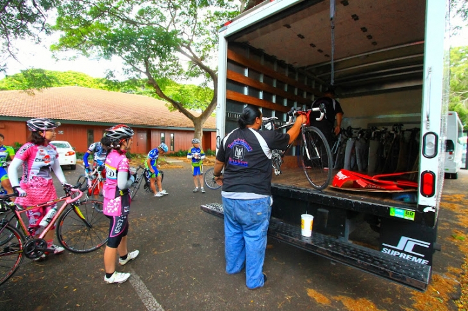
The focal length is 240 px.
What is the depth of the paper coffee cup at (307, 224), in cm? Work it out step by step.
Endpoints: (307, 213), (307, 237)
Actual size ≈ 25.5 cm
Size in the image = 237 - 213 = 24 px
Distance from the camera = focal length × actual size / size in the image = 240 × 25.5 / 24 = 255.0 cm
